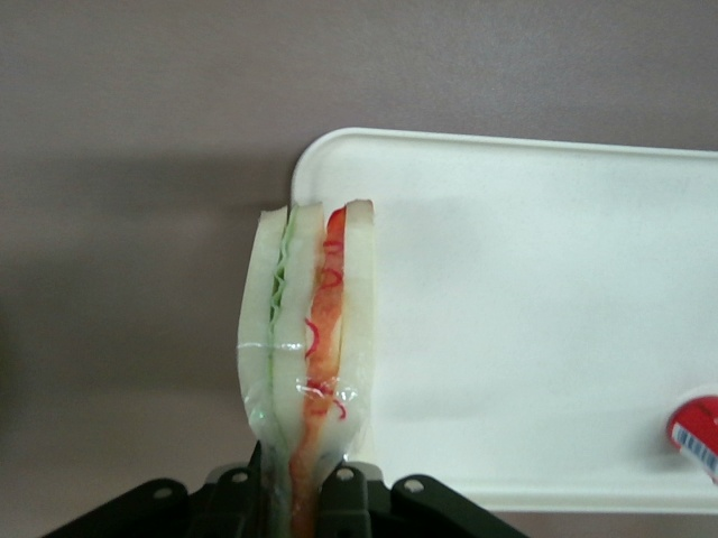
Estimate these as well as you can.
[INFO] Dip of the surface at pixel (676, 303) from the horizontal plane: 0°
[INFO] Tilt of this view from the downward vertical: 16°
